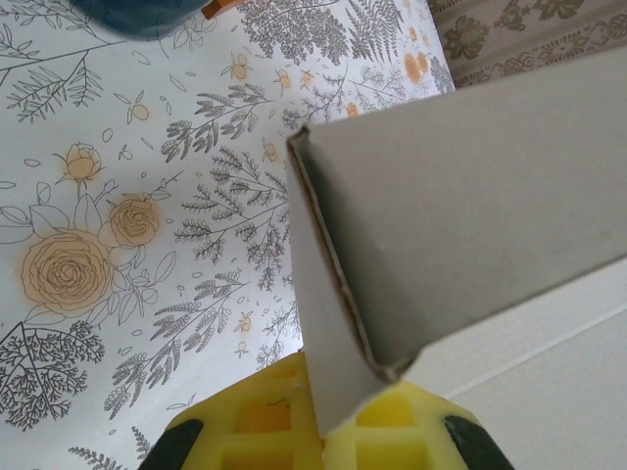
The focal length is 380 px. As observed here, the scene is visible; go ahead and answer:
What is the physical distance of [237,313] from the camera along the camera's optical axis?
0.255 metres

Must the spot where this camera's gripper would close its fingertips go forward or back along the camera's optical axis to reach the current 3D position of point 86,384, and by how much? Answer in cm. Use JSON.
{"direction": "forward", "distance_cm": 9.2}

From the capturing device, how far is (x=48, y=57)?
190mm

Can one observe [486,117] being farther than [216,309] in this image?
No

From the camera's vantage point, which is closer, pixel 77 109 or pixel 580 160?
pixel 580 160

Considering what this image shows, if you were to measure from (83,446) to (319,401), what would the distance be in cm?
17.7

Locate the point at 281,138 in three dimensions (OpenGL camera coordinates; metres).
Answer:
(-0.028, 0.078, -0.306)

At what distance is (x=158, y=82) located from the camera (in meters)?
0.233

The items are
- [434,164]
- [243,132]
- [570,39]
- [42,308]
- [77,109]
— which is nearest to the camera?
[434,164]

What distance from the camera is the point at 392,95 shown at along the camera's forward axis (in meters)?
0.453

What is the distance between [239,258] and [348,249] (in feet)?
0.712

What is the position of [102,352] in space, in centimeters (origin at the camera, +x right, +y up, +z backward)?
(-10.9, -6.0, -19.2)

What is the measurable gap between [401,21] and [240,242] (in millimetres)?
403

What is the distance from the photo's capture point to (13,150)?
0.175 m

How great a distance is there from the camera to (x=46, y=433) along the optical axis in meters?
0.172

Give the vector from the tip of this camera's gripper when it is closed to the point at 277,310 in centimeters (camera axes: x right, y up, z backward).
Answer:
(-3.1, -2.1, -18.7)

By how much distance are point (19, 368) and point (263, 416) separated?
0.510 ft

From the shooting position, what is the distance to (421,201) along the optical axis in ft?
0.182

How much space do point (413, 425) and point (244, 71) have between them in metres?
0.280

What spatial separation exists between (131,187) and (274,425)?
0.182 metres

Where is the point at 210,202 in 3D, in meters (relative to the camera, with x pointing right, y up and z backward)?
(-0.070, 0.022, -0.250)

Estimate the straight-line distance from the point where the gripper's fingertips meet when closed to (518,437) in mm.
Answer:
103

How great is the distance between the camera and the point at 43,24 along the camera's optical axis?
0.190 m

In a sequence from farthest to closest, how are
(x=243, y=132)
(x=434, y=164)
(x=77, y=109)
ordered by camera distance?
(x=243, y=132)
(x=77, y=109)
(x=434, y=164)

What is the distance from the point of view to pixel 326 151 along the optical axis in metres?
0.061

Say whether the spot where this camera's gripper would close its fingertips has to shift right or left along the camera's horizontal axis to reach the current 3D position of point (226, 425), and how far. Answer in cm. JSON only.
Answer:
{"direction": "left", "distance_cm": 1.7}

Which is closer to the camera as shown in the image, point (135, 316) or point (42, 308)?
point (42, 308)
